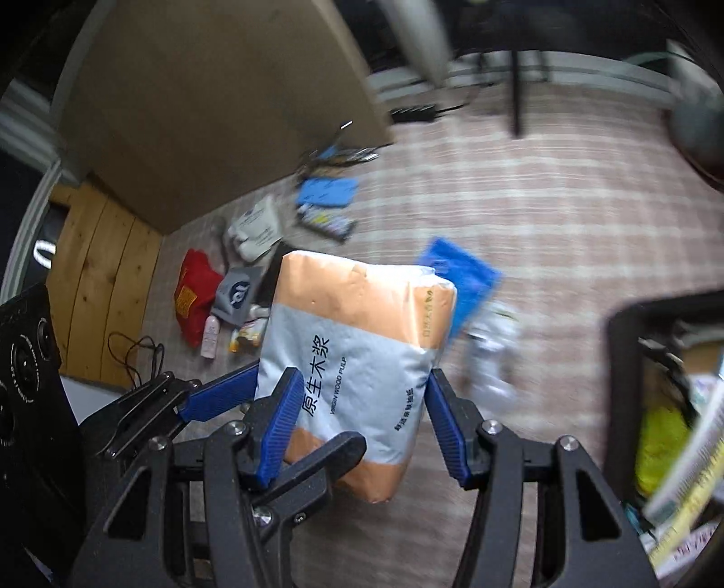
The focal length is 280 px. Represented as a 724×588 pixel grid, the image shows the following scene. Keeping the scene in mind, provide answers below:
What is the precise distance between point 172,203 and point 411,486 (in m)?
0.593

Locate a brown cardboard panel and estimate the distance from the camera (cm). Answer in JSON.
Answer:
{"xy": [204, 100], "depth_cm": 24.2}

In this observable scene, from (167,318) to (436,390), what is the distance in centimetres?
53.0

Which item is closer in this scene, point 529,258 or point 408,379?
point 408,379

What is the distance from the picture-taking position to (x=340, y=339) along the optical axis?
11.9cm

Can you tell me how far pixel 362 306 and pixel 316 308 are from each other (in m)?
0.022

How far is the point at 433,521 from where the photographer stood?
0.601 feet

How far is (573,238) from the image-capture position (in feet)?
0.648

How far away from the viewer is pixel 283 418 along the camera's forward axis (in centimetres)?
8.8

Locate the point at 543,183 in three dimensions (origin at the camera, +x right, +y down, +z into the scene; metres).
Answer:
(0.186, -0.123, 0.221)

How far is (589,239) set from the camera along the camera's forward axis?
0.622ft

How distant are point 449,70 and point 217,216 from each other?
0.468m

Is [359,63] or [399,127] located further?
[399,127]

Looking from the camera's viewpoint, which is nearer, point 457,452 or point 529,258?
point 457,452

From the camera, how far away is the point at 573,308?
0.610 ft

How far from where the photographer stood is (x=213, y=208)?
45.2 centimetres

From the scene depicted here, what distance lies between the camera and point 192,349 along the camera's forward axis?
1.244 ft

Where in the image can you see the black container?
[670, 407]

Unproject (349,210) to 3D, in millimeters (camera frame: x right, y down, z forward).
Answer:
(-15, -109, 315)
